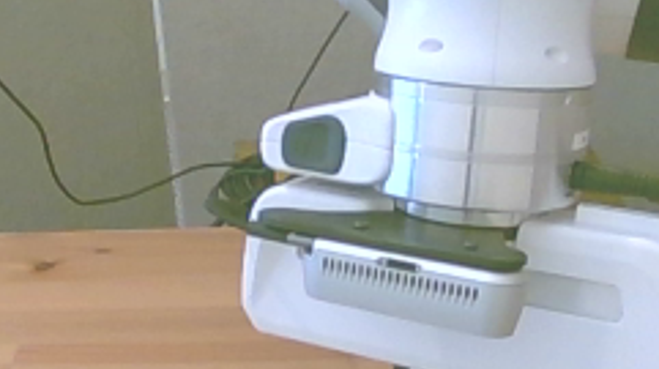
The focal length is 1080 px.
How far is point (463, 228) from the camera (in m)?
0.428
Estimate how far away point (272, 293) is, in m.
0.493
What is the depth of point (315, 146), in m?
0.448
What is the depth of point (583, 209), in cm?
42.8
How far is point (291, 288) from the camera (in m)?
0.488
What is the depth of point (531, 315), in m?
0.435
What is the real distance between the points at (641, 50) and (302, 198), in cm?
16.9
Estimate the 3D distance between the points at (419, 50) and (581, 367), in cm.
14.0
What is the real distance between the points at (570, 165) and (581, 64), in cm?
3.8
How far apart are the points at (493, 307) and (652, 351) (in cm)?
6.4
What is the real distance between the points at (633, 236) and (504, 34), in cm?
9.0
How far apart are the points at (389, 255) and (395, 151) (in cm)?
5.6
